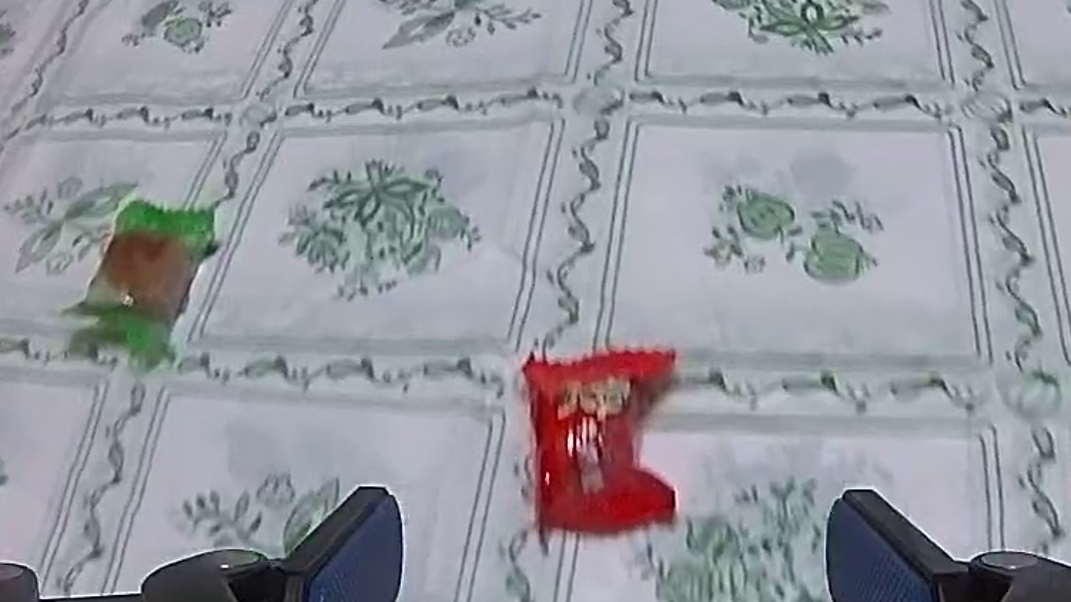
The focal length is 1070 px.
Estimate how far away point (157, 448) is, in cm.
22.6
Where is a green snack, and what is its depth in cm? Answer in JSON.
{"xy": [151, 263], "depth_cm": 24.5}
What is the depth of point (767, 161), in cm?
25.7
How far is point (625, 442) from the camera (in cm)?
20.0
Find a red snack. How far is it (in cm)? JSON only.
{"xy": [586, 404], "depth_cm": 20.1}
